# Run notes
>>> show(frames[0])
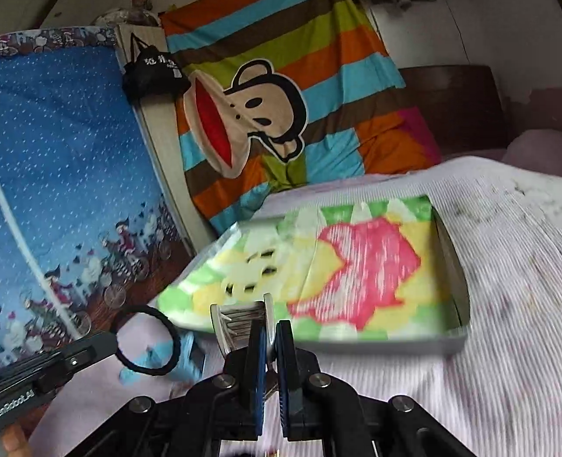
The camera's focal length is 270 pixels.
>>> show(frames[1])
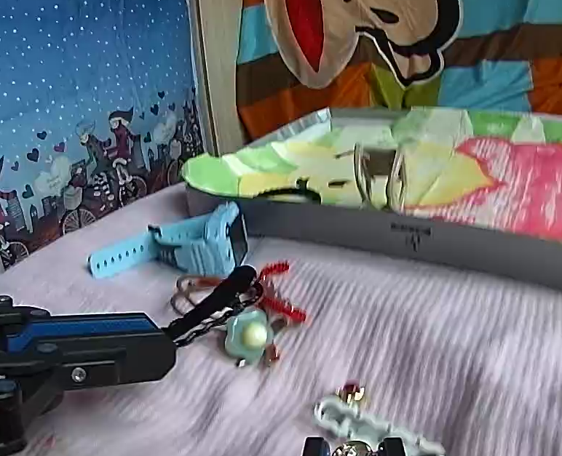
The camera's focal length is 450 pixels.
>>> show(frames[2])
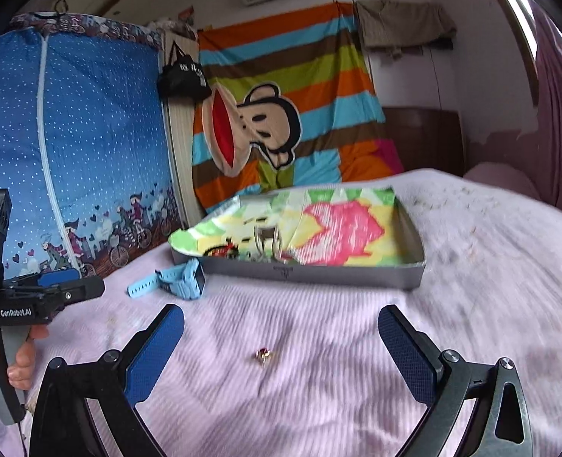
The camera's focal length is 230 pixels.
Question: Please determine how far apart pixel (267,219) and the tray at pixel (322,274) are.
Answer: Somewhere around 22.3 centimeters.

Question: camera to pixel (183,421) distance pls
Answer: The camera is 11.0 centimeters from pixel (183,421).

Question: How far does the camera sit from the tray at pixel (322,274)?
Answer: Approximately 24.8 centimeters.

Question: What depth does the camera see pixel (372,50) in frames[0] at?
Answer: 117.2 centimeters.

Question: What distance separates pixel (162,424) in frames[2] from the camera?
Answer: 10.2 centimeters, roughly.

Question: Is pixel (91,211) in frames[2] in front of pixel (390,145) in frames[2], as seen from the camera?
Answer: Yep

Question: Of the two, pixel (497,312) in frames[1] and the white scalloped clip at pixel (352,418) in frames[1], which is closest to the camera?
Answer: That's the white scalloped clip at pixel (352,418) in frames[1].

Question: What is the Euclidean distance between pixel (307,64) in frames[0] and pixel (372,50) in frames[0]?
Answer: 37.2 centimeters

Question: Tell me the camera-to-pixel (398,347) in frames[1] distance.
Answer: Approximately 18.9 centimeters.

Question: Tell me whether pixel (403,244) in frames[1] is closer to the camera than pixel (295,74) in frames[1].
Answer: Yep

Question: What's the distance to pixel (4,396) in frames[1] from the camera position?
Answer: About 9.6 centimeters.

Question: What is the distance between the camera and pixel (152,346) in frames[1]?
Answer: Roughly 15.6 centimeters.

